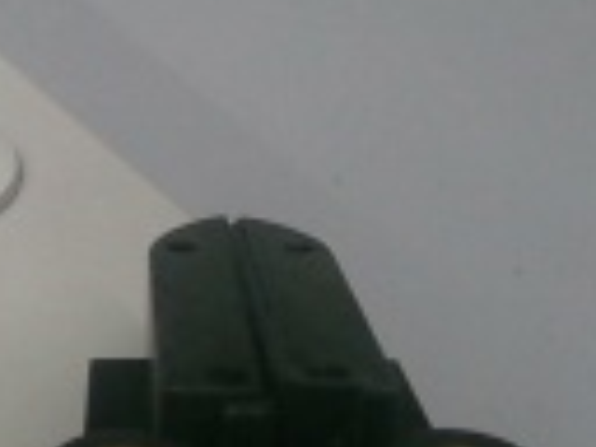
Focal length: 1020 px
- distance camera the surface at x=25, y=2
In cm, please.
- Its depth is about 18.2 cm.
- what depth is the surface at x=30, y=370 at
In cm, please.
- Close to 10.9 cm.
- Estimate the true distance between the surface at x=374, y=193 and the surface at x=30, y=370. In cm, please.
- I get 8.0 cm.
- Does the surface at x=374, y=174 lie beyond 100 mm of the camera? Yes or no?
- Yes.
